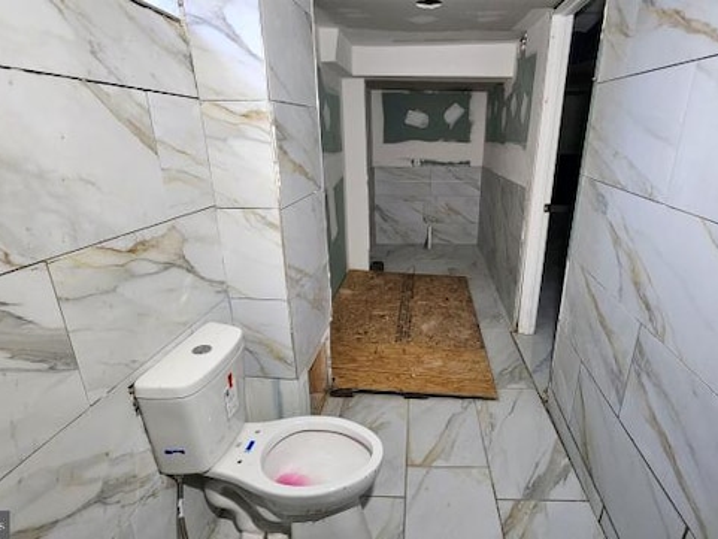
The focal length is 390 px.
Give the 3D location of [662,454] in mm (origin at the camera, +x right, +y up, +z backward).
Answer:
(863, -526, -1022)

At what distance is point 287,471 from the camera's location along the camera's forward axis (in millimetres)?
1406

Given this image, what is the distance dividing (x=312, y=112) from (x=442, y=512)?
1750mm

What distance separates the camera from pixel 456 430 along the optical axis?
190cm

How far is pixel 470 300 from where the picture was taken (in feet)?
10.5

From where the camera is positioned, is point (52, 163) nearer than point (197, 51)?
Yes

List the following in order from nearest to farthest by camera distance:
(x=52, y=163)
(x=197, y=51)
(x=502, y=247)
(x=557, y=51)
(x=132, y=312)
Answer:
1. (x=52, y=163)
2. (x=132, y=312)
3. (x=197, y=51)
4. (x=557, y=51)
5. (x=502, y=247)

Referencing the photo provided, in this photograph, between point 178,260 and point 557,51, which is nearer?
point 178,260

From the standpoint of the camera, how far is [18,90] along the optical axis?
81 centimetres

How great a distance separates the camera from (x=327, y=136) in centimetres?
293

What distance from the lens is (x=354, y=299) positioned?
129 inches

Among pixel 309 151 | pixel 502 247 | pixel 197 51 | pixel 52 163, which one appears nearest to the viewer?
pixel 52 163

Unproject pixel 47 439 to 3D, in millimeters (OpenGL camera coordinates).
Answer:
(-625, -346, -870)

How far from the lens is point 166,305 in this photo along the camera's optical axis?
4.03 feet

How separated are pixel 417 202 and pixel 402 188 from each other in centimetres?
24

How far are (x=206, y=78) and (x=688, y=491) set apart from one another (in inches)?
72.5

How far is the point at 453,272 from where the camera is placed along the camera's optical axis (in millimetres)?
3946

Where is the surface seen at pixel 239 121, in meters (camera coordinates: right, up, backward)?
(-0.39, 0.50, -1.36)

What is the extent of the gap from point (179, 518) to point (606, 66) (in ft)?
7.13

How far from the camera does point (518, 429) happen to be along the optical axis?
1.88 m

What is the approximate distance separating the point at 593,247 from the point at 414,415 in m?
1.20

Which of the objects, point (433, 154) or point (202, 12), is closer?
point (202, 12)

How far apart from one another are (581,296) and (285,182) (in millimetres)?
1296
